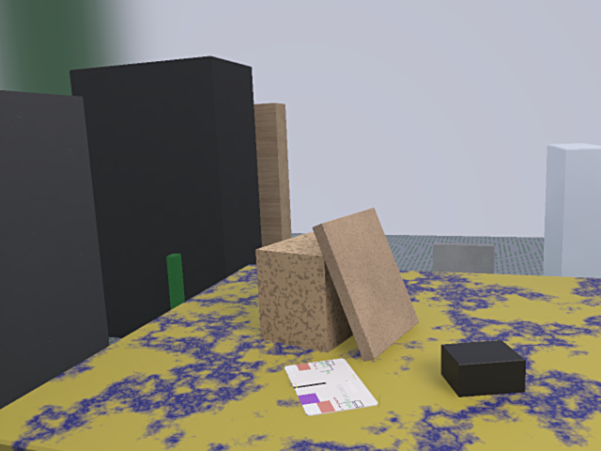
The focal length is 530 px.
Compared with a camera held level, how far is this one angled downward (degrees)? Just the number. 9
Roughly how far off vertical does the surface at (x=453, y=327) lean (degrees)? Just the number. 90
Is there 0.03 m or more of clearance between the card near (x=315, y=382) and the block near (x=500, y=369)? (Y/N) Y
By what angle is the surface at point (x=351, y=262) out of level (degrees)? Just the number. 68
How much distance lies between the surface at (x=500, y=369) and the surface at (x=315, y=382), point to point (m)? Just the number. 0.14
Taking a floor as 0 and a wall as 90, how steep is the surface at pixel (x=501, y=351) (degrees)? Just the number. 0
